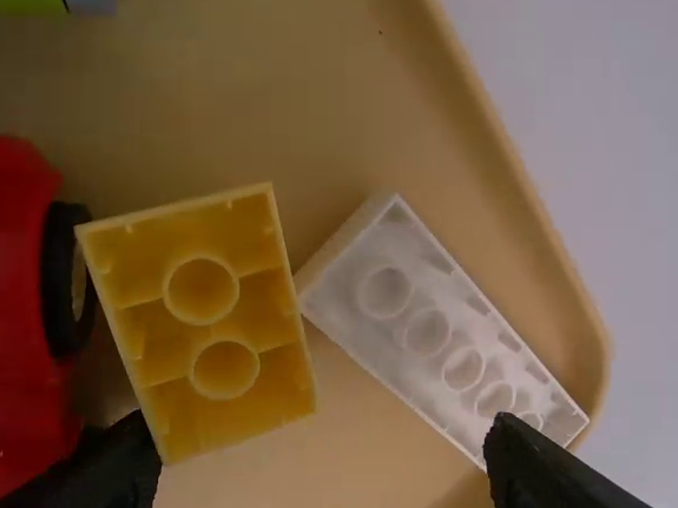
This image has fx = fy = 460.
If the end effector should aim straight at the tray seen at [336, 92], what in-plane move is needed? Right by 0.1 in, up by 2.5 in
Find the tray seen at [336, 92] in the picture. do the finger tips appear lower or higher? Lower
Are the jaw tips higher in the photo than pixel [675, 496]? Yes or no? Yes
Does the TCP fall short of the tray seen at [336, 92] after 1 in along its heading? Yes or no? Yes
